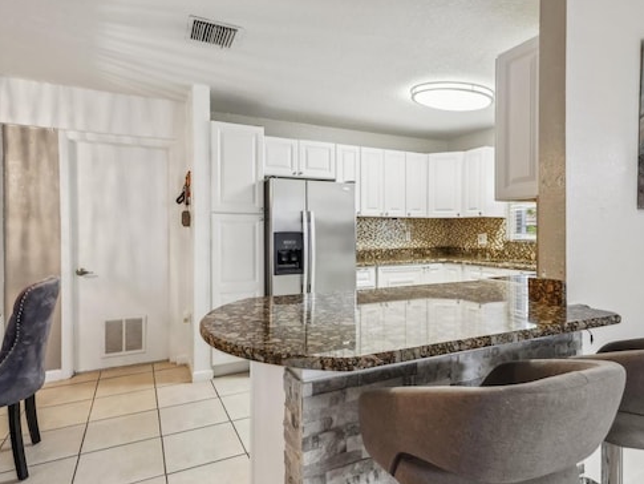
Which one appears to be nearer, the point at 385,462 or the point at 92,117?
the point at 385,462

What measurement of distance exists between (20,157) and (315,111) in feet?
8.52

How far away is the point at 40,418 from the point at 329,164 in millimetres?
3225

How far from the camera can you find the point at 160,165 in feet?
12.6

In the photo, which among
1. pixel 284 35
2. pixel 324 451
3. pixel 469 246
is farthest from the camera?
pixel 469 246

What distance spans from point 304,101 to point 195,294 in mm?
2040

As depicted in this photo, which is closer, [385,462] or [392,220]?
[385,462]

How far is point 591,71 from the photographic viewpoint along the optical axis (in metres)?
1.65

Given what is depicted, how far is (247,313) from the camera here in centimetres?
138

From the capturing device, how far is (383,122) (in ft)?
14.9

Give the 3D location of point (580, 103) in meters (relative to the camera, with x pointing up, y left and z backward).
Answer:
(0.58, -1.08, -1.63)

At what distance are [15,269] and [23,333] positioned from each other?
163 centimetres

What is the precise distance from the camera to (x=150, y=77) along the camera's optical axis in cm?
321

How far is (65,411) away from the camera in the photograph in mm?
2819

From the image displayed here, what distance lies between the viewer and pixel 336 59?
9.36 ft

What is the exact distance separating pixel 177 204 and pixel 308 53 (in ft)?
6.31

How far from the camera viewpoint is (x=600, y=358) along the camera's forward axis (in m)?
1.23

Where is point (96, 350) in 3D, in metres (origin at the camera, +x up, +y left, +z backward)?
(-0.98, 2.03, -3.63)

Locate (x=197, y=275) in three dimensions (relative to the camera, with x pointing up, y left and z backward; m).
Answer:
(-0.29, 1.07, -3.44)

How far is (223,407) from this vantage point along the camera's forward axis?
2.88 metres

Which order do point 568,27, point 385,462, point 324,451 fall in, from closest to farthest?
point 385,462 < point 324,451 < point 568,27

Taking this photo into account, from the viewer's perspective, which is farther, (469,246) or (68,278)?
(469,246)

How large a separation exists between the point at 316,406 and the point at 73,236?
3.22 metres
